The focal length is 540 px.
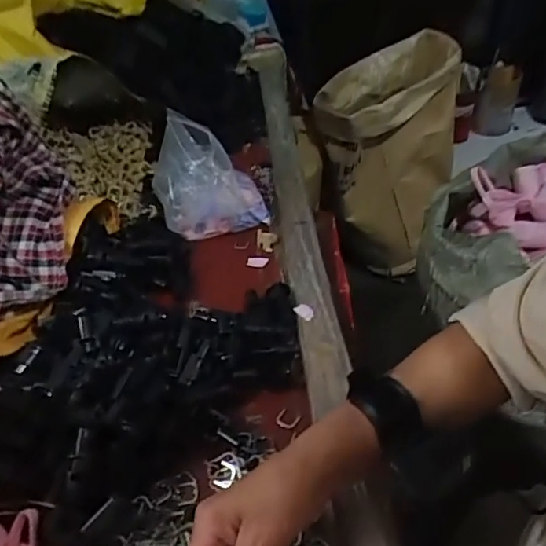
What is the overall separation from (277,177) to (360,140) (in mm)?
519

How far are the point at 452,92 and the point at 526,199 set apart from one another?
2.116 ft

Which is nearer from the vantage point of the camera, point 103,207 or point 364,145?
point 103,207

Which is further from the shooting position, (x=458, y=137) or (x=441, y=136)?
(x=458, y=137)

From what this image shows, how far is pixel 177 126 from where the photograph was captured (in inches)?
25.72

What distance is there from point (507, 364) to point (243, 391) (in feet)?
0.774

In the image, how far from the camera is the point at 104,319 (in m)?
0.533

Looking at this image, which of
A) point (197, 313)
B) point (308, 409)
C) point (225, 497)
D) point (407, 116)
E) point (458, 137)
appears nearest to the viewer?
point (225, 497)

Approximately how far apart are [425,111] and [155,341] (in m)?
0.912

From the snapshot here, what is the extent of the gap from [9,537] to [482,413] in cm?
35.0

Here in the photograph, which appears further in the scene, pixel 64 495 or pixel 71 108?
pixel 71 108

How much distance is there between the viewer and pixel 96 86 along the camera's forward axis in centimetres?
80.1

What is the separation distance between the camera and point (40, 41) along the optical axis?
0.797 m

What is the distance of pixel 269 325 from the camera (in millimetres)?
545

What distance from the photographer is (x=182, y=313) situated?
1.974ft

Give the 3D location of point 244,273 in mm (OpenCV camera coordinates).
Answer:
(-34, 1, 642)

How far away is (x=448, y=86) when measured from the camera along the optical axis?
1185 mm

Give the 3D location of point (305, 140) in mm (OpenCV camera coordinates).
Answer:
(80, -320, 1295)

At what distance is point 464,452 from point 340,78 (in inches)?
39.58

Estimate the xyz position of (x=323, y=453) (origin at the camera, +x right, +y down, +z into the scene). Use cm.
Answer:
(3.2, 11.6, 34.5)

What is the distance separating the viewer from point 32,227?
60.9 centimetres

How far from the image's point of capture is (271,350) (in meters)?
0.519

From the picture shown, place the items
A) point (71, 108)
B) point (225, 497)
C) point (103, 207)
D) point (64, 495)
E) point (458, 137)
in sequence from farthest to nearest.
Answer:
point (458, 137) > point (71, 108) > point (103, 207) > point (64, 495) > point (225, 497)
